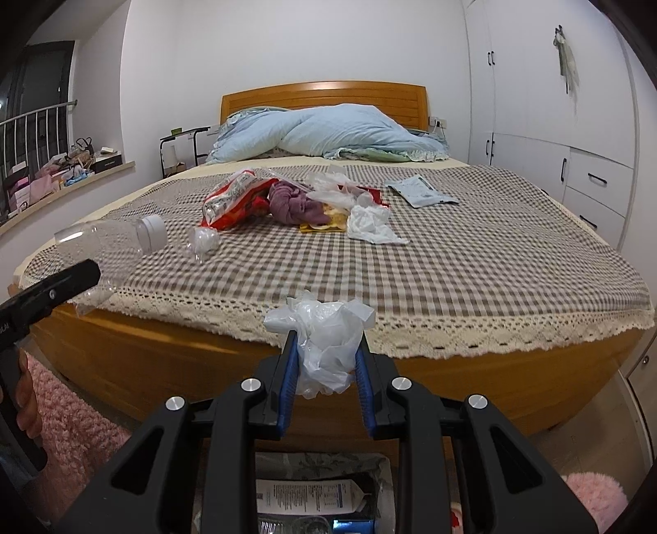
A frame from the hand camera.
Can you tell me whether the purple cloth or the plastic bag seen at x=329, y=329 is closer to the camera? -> the plastic bag
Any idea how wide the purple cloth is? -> approx. 51 mm
